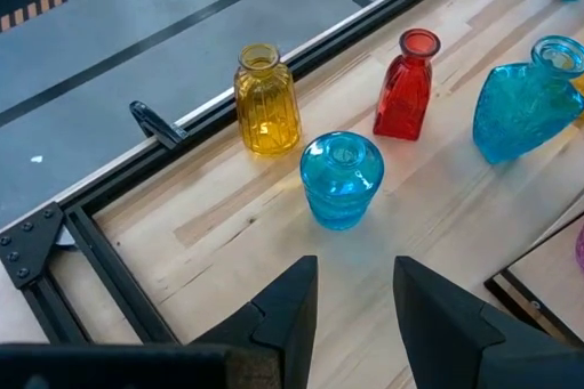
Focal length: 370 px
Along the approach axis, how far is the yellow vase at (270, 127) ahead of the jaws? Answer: 10.7 inches
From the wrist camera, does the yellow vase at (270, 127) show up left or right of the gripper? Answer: left
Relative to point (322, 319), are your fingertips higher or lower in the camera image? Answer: higher
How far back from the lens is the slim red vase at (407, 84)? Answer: 14.1 inches
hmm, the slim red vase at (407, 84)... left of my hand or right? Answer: right
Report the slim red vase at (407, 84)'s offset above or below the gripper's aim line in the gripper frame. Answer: up by 1.8 inches
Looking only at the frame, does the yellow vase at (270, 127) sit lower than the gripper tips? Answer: no
